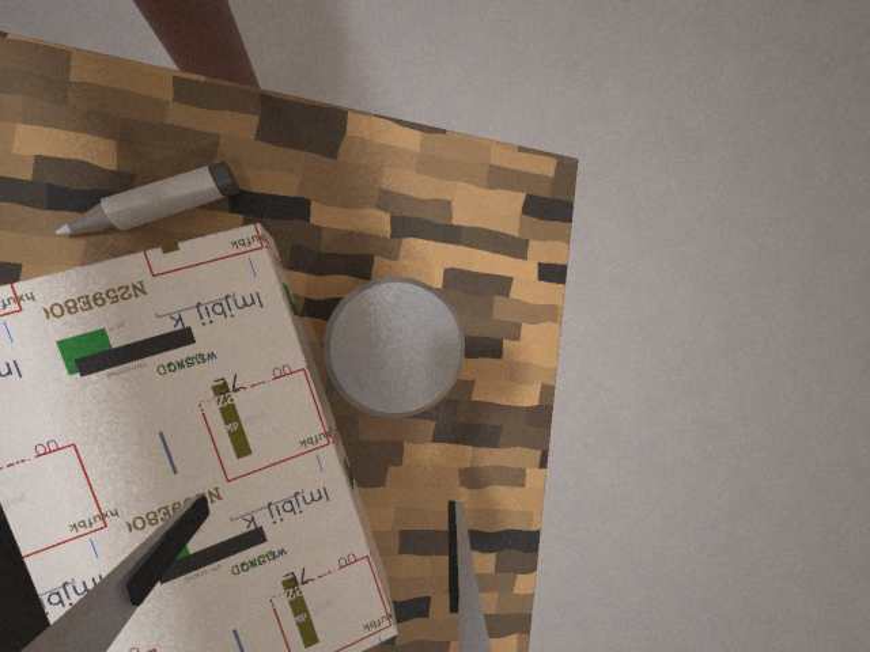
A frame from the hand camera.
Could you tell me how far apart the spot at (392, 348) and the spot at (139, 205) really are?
16.0 centimeters
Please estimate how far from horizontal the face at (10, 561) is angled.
90 degrees
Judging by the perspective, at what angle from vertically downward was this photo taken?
13 degrees
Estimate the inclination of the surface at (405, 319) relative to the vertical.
90 degrees
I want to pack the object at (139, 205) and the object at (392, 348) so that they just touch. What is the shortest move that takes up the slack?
8.9 centimeters
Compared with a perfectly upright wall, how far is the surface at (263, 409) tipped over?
90 degrees
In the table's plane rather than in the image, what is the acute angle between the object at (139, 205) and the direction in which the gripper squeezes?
24 degrees
